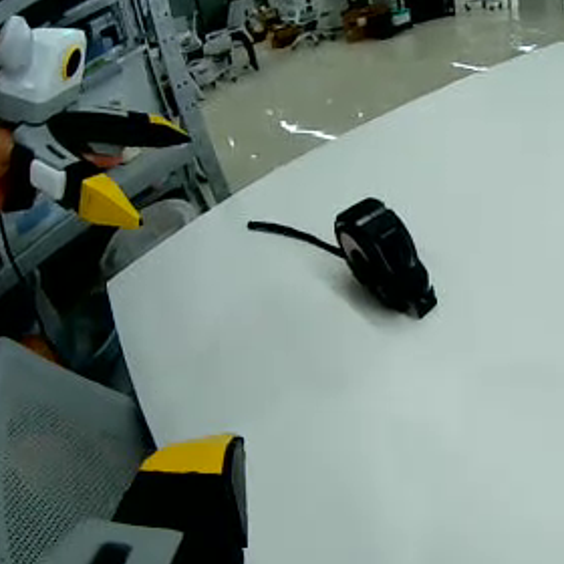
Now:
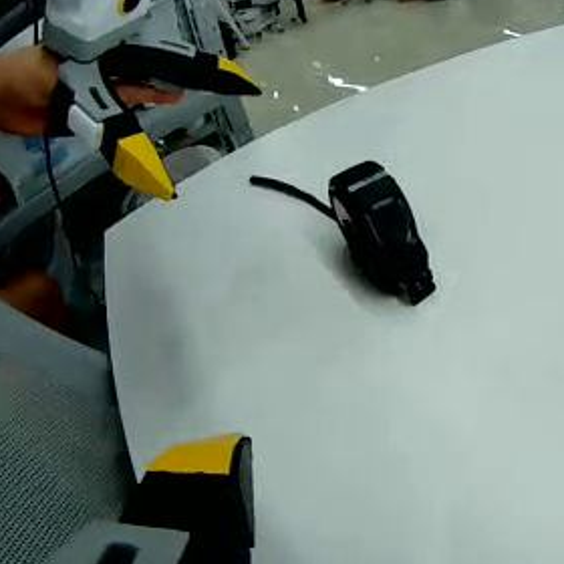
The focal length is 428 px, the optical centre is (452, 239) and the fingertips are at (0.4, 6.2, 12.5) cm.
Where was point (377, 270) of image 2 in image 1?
[388, 293]
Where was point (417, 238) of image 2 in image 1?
[418, 262]
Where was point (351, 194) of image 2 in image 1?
[359, 227]
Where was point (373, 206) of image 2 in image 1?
[381, 236]
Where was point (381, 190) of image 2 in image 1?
[385, 222]
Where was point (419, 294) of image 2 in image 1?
[425, 308]
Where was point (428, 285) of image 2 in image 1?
[431, 299]
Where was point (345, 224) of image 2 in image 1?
[353, 255]
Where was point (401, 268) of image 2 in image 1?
[408, 290]
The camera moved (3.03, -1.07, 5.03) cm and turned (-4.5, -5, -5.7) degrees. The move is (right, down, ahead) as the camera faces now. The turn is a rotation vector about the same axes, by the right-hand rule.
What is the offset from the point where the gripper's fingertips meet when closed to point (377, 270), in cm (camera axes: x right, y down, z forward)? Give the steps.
In image 1: (388, 293)
Lens distortion: small
Corrected for the turn = (388, 293) rotated by (4.5, 5, 5.7) degrees = (423, 254)
Shift in x = 423 − 377 = 46 px
Pixels from centre = 423 − 452 = -29 px
Depth = (focal length × move right − pixels from centre × move ahead) / shift = (428 × 3.03 − (-29) × 5.03) / 46 = (1296.84 − (-145.87)) / 46 = 1442.71 / 46 = 31.4 cm
Right of the camera = (x − centre x) × depth / focal length = (377 − 452) × 31.4 / 428 = -5.5 cm
Down from the camera = (y − centre y) × depth / focal length = (270 − 239) × 31.4 / 428 = 2.3 cm
Offset = (right, down, depth) − fingertips = (-5.5, 2.3, 31.4) − (0.4, 6.2, 12.5) = (-5.9, -3.9, 18.9) cm
Between the fingers? no
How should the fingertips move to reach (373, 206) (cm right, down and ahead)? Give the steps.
In image 1: (381, 236)
Lens distortion: small
Corrected for the turn = (381, 236) rotated by (4.5, 5, 5.7) degrees = (421, 197)
Shift in x = 421 − 373 = 48 px
Pixels from centre = 421 − 452 = -31 px
Depth = (focal length × move right − pixels from centre × move ahead) / shift = (428 × 3.03 − (-31) × 5.03) / 48 = (1296.84 − (-155.93)) / 48 = 1452.77 / 48 = 30.3 cm
Right of the camera = (x − centre x) × depth / focal length = (373 − 452) × 30.3 / 428 = -5.6 cm
Down from the camera = (y − centre y) × depth / focal length = (206 − 239) × 30.3 / 428 = -2.3 cm
Offset = (right, down, depth) − fingertips = (-5.6, -2.3, 30.3) − (0.4, 6.2, 12.5) = (-6.0, -8.5, 17.8) cm
Between the fingers? no
